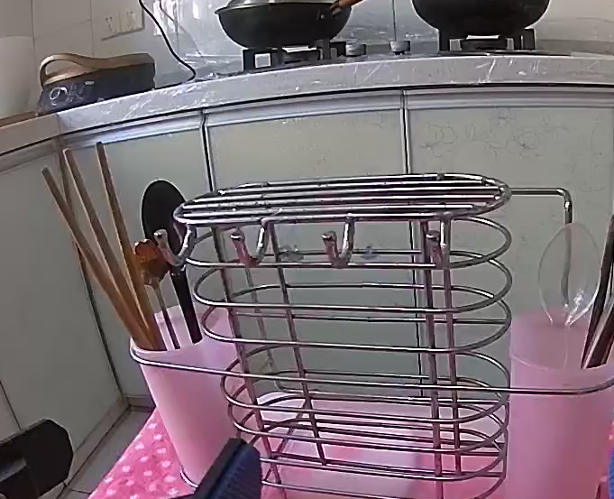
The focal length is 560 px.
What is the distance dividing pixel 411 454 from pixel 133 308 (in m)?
0.22

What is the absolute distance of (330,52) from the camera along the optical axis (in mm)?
1278

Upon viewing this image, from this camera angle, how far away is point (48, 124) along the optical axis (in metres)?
1.12

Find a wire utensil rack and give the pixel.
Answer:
(361, 350)

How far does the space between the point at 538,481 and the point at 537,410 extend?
48 millimetres

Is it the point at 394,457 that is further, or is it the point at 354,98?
the point at 354,98

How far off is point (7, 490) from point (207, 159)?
101.3 centimetres

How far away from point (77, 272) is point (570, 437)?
122.6 cm

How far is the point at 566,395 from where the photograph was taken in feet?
0.71

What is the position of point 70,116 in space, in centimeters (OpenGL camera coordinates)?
(-53.8, 29.5, -113.5)

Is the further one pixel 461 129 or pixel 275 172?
pixel 275 172

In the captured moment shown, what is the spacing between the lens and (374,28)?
146.5cm

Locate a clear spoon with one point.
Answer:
(569,269)

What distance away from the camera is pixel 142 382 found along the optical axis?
53.20 inches

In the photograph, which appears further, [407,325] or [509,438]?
[407,325]

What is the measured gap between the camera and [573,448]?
0.752 feet

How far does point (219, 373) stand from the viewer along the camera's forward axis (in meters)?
0.29

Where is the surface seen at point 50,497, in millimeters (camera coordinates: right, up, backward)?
(-600, -518, -1051)

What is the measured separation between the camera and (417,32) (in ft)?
4.71
